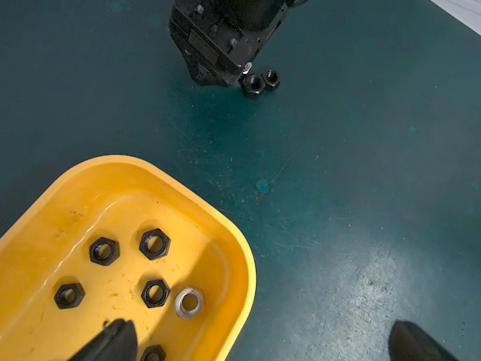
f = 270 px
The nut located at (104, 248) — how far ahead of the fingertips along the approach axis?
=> 5.0in
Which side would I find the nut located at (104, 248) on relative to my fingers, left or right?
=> left
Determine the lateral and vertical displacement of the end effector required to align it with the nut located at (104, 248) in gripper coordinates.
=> 5.5in to the left and 2.7in down
